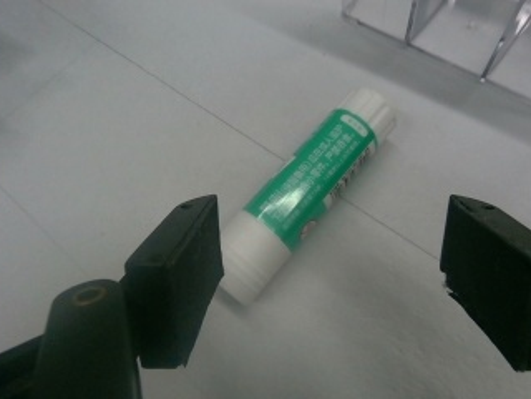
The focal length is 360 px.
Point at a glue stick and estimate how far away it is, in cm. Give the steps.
Position in the image: (264, 233)
Edges: (221, 284), (383, 97)
Span in pixels = sqrt((383 - 221)^2 + (284 - 97)^2) = 247 px
True span ≈ 9.4 cm
Distance = focal length * true span / span in pixels = 360 * 9.4 / 247 = 13.7 cm
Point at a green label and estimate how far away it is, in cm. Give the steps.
Position in the image: (296, 195)
Edges: (270, 227), (362, 122)
Span in pixels = sqrt((362 - 270)^2 + (227 - 122)^2) = 140 px
True span ≈ 5.4 cm
Distance = focal length * true span / span in pixels = 360 * 5.4 / 140 = 13.9 cm
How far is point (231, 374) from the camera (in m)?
0.129
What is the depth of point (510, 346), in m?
0.073
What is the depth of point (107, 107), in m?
0.185
